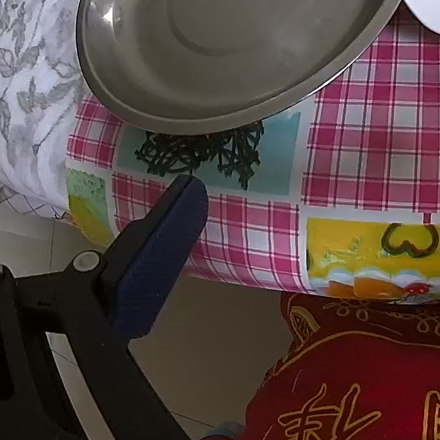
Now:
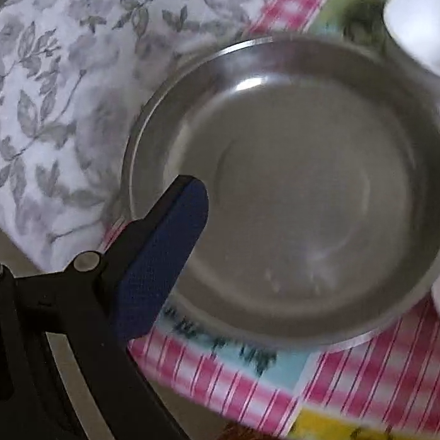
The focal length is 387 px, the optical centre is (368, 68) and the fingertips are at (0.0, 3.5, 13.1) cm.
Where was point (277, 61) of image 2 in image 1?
out of view
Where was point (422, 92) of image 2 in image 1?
out of view
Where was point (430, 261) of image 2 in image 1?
out of view
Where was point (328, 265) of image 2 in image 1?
[293, 35]
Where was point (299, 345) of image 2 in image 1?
[264, 108]
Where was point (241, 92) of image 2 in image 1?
out of view
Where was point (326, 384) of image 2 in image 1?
[325, 174]
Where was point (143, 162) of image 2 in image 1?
[94, 26]
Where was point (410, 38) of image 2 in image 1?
out of view
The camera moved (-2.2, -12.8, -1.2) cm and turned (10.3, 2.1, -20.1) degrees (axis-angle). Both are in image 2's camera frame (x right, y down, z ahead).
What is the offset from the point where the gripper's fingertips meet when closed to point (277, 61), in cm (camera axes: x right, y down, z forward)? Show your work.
Same point in image 1: out of view, so can't triangulate
Depth by eye ≈ 30.5 cm
Right of the camera = (x - centre x) · depth / focal length = (277 - 368) · 30.5 / 387 = -7.2 cm
Down from the camera = (y - centre y) · depth / focal length = (61 - 68) · 30.5 / 387 = -0.6 cm
Offset = (right, down, depth) - fingertips = (-7.2, -0.6, 30.5) - (0.0, 3.5, 13.1) = (-7.2, -4.1, 17.4) cm
If I closed now, would that point be between the fingertips? no
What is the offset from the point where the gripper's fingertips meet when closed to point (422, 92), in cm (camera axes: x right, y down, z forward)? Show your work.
Same point in image 1: out of view, so can't triangulate
Depth by eye ≈ 29.0 cm
Right of the camera = (x - centre x) · depth / focal length = (422 - 368) · 29.0 / 387 = 4.0 cm
Down from the camera = (y - centre y) · depth / focal length = (92 - 68) · 29.0 / 387 = 1.8 cm
Offset = (right, down, depth) - fingertips = (4.0, 1.8, 29.0) - (0.0, 3.5, 13.1) = (4.0, -1.7, 15.9) cm
If I closed now, would that point be between the fingertips? no
